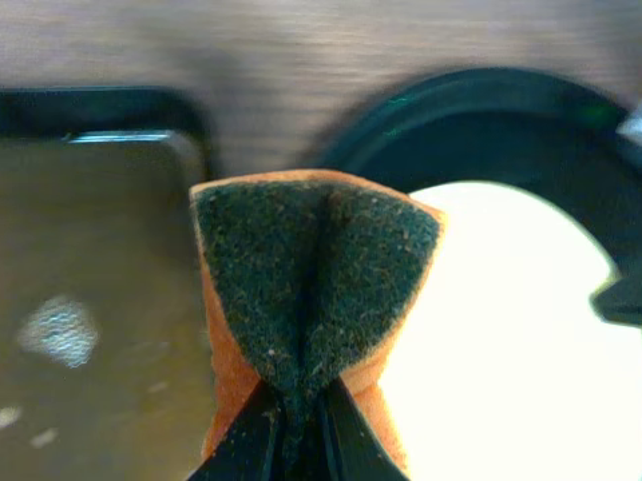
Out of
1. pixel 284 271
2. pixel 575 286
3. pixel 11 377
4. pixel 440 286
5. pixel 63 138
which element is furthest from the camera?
pixel 575 286

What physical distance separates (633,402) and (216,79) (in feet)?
1.05

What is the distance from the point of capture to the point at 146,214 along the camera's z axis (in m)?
0.22

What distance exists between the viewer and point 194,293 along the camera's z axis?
0.723 ft

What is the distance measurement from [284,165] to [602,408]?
0.24 m

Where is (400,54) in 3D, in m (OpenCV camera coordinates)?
(0.052, -0.123, 0.288)

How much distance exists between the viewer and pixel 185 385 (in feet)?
0.69

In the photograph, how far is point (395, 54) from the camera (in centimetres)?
28.7

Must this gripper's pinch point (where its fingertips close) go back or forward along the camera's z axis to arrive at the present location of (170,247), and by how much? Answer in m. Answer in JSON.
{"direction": "forward", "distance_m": 0.126}

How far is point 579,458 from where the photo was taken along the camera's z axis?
26.0cm

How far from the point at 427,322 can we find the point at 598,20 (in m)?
0.29

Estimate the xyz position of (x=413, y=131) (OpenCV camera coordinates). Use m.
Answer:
(0.057, -0.067, 0.272)

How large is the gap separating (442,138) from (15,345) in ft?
0.85

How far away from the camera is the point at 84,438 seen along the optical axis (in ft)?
0.64

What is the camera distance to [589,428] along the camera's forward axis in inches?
10.46

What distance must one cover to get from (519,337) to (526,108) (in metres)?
0.15

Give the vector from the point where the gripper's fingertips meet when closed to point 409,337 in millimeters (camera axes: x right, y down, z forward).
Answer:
(55, 20, 151)

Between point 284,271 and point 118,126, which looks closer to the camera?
point 284,271

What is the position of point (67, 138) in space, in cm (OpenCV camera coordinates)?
(-13.1, -5.3, 21.6)

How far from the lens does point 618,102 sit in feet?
1.05

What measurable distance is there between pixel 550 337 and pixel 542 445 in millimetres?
62

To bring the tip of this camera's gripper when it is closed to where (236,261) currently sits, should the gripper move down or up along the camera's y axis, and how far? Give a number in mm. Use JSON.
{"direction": "up", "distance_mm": 30}

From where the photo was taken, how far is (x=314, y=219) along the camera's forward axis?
0.09 m

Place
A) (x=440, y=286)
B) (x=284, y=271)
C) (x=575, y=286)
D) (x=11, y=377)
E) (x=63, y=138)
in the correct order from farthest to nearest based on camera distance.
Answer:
(x=575, y=286) > (x=440, y=286) > (x=63, y=138) > (x=11, y=377) > (x=284, y=271)

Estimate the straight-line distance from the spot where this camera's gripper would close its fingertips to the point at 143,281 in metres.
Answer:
0.15

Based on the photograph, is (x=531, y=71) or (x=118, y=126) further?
(x=531, y=71)
